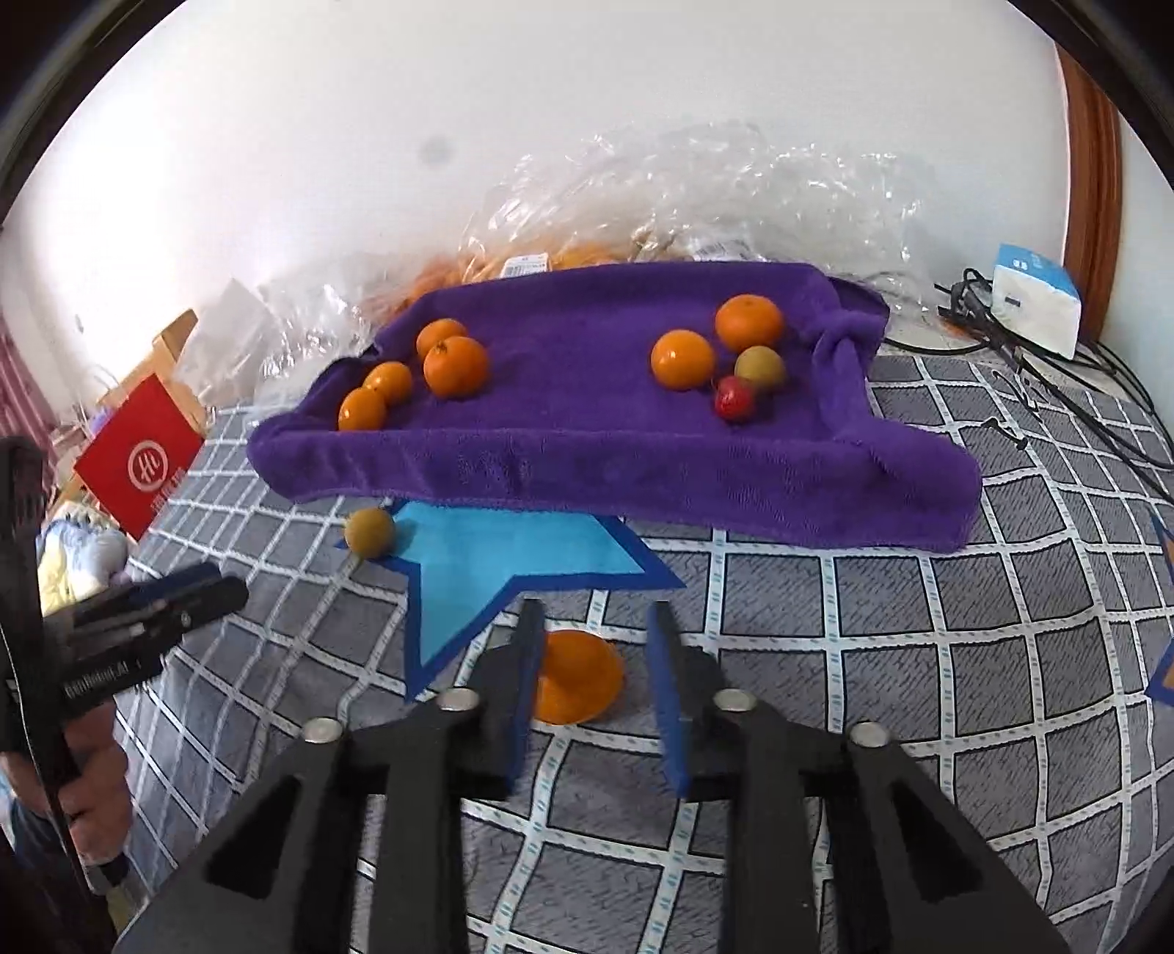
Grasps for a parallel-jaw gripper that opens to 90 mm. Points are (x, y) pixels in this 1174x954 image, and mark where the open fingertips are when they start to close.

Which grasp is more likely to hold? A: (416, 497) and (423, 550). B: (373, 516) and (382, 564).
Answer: B

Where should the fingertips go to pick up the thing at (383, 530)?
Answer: [[335, 567], [420, 517]]

